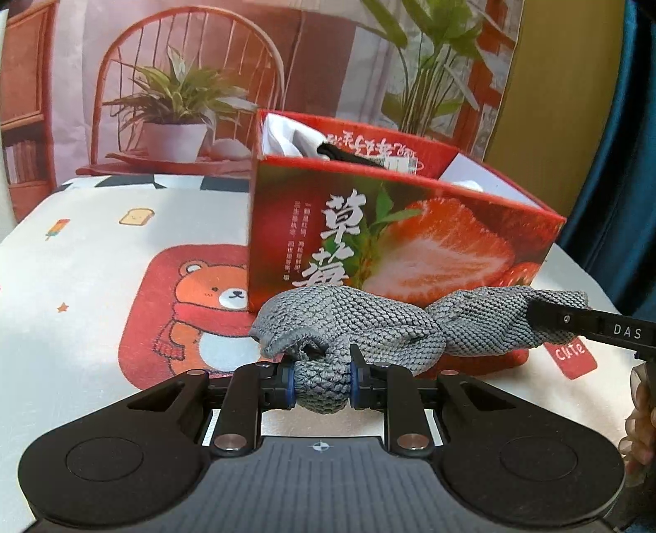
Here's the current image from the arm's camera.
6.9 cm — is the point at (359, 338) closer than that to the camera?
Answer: no
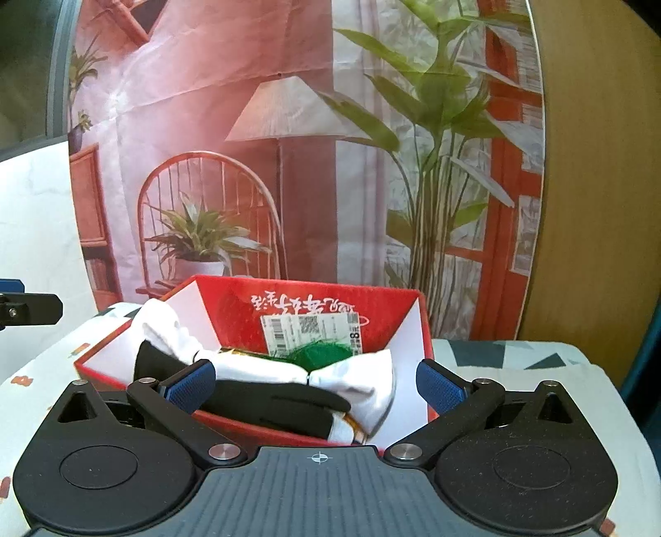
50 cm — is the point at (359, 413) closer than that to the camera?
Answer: yes
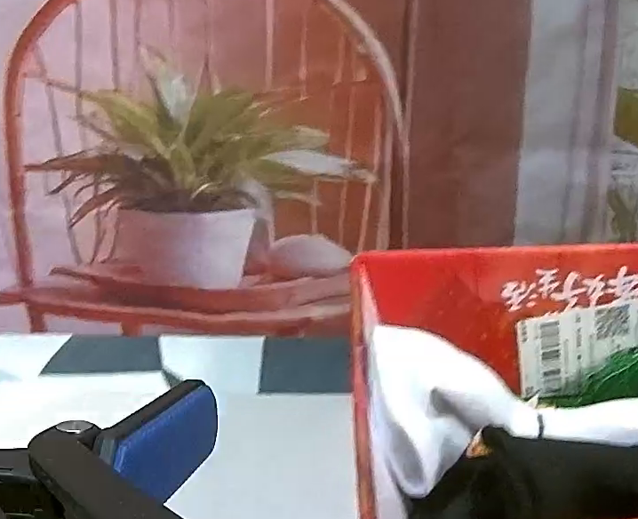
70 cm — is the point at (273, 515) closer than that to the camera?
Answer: yes
